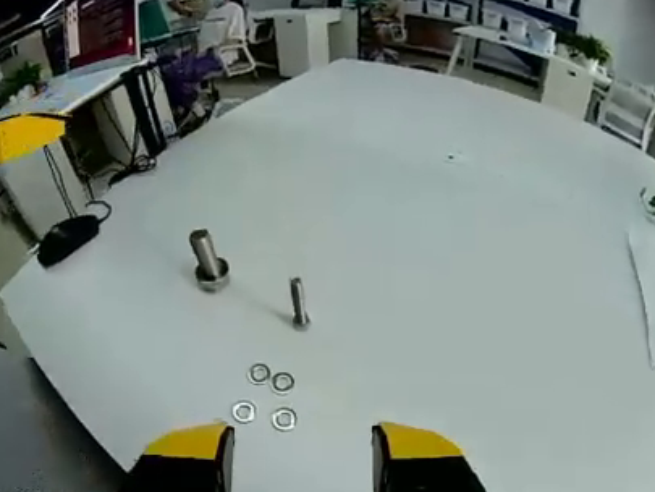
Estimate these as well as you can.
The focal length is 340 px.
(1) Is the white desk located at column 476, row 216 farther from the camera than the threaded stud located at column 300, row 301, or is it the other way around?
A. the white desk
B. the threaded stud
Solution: A
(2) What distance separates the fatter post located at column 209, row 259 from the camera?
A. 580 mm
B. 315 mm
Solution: B
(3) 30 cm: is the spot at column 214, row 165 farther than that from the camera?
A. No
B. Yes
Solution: B
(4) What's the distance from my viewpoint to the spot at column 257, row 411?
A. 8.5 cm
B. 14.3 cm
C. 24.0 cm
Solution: C
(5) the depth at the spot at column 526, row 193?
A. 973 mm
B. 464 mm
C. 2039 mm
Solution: B
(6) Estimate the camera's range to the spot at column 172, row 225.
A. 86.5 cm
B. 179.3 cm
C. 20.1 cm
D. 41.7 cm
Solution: D
